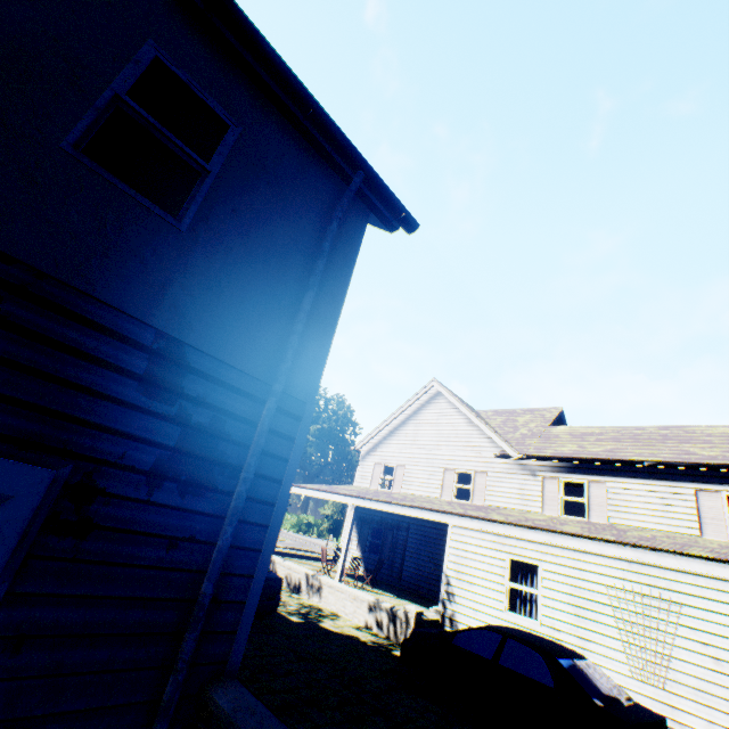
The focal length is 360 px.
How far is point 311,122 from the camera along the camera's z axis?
4617 mm

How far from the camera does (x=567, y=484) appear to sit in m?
19.4

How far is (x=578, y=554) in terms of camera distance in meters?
10.1

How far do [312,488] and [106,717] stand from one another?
51.8 ft

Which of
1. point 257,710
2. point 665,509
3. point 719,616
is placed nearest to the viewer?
point 257,710

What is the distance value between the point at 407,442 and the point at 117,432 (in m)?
20.0

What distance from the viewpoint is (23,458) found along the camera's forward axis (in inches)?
99.4

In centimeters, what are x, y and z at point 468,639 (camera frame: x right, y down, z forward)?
(214, 565, 748)

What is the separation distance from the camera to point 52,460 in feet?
8.64

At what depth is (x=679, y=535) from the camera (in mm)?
12000

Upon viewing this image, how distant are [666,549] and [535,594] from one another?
11.9 ft

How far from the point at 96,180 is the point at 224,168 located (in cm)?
130

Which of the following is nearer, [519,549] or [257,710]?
[257,710]

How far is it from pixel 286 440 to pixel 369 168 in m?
3.86

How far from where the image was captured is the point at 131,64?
3.36 metres

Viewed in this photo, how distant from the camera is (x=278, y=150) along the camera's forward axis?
4520mm

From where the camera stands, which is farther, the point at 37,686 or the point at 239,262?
the point at 239,262

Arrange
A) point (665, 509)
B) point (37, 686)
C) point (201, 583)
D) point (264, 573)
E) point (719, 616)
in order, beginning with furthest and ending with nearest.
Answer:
1. point (665, 509)
2. point (719, 616)
3. point (264, 573)
4. point (201, 583)
5. point (37, 686)

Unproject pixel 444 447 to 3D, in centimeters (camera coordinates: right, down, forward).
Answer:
(444, 456, 2014)

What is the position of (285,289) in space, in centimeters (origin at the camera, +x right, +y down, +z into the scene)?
(-94, -89, 434)

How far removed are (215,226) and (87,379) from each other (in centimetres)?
193

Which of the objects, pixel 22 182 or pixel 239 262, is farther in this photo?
pixel 239 262

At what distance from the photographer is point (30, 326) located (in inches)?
104
